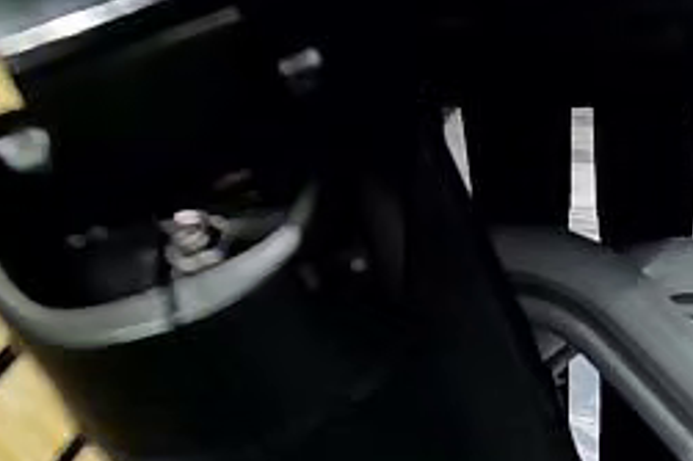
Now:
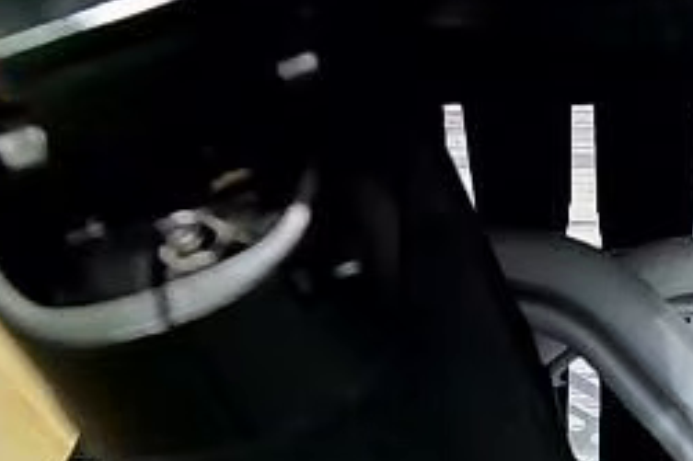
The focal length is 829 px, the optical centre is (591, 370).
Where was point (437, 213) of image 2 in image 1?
on the gripper
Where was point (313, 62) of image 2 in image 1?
on the gripper
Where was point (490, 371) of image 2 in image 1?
on the gripper
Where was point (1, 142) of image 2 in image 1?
on the gripper
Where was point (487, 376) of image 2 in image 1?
on the gripper
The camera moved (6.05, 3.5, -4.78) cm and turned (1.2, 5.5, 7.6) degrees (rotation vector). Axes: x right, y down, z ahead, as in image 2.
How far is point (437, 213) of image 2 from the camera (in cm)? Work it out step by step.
Same point in image 1: it moves with the camera, so can't triangulate
Depth by eye ≈ 6.0 cm
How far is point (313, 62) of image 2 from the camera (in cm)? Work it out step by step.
Same point in image 1: it moves with the camera, so can't triangulate
Depth by eye ≈ 5.4 cm
